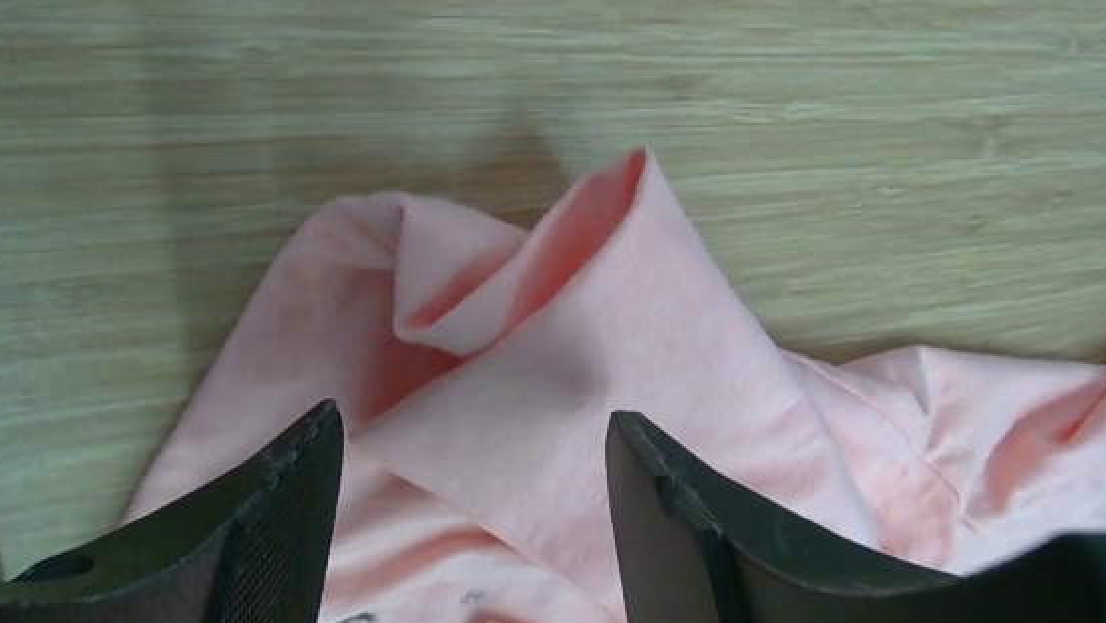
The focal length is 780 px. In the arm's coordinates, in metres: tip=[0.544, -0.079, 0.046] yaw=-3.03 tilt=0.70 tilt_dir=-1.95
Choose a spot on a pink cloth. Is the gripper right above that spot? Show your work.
Pink cloth: pixel (480, 345)
Where the gripper would land: (466, 402)
Error right in the image: about 0.001 m
Error up in the image: about 0.013 m
Image right, in the arm's axes = (cos(yaw), sin(yaw)) = (cos(-3.03), sin(-3.03)) = (-0.994, -0.111)
Image up, in the arm's axes = (-sin(yaw), cos(yaw)) = (0.111, -0.994)
Move = error right * image right + error up * image up = 0.001 * (-0.994, -0.111) + 0.013 * (0.111, -0.994) = (0.000, -0.013) m
New position = tip + move = (0.544, -0.079) + (0.000, -0.013) = (0.544, -0.092) m
Distance to move = sqrt(0.000^2 + (-0.013)^2) = 0.013 m
Lined up (within 0.02 m)? 0.013 < 0.02, so yes
